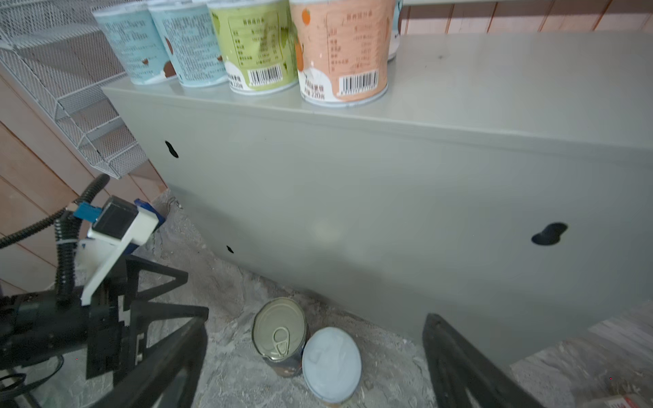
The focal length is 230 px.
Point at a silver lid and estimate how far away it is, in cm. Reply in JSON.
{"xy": [280, 320], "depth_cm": 30.9}
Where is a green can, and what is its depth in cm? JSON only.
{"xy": [252, 24], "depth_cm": 17.4}
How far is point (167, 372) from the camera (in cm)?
7.0
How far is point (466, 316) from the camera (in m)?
0.261
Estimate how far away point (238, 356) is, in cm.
37.9
